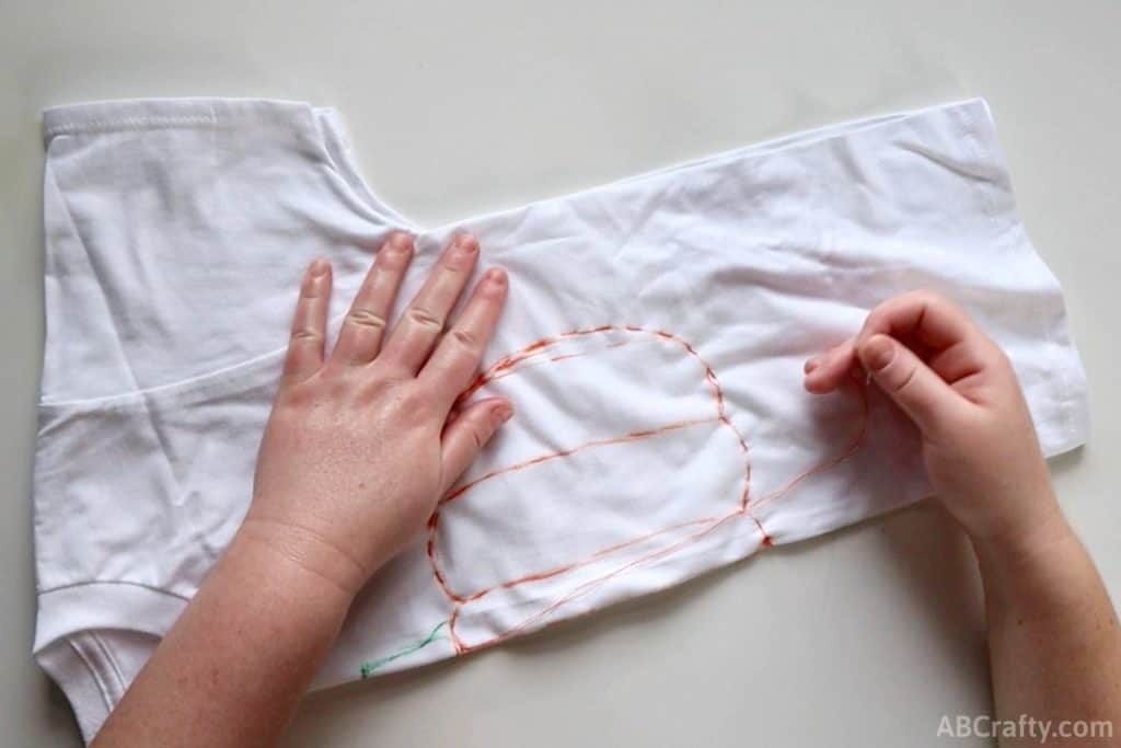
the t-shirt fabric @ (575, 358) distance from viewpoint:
65.0 centimeters
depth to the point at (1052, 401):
67.0 centimeters
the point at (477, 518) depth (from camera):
64.3 centimeters
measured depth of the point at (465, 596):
64.0 centimeters
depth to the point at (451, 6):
67.3 centimeters
